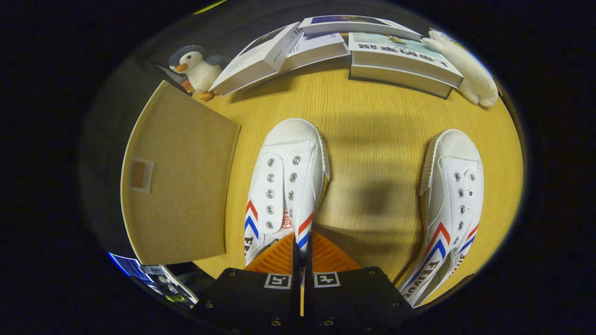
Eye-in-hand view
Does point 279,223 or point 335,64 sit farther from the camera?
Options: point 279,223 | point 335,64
point 335,64
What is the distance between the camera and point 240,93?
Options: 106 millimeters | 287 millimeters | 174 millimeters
287 millimeters
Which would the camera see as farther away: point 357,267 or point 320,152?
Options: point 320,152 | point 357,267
point 320,152
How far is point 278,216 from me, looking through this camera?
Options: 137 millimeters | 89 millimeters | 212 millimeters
137 millimeters
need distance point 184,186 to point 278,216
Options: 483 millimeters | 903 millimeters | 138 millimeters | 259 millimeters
138 millimeters
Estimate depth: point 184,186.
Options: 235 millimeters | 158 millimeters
158 millimeters
